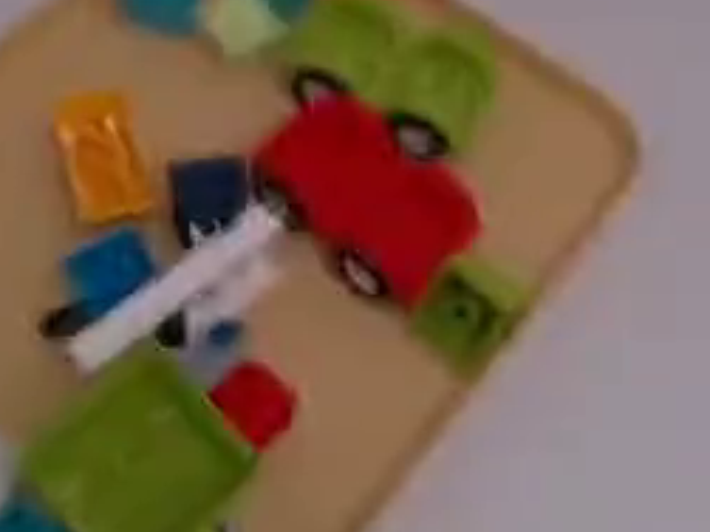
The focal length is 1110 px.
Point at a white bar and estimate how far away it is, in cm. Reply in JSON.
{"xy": [176, 292], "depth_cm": 42.2}
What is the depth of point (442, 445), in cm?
44.1
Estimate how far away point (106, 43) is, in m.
0.532
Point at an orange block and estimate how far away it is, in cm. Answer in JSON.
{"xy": [100, 159], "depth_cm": 47.5}
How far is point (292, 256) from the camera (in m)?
0.478
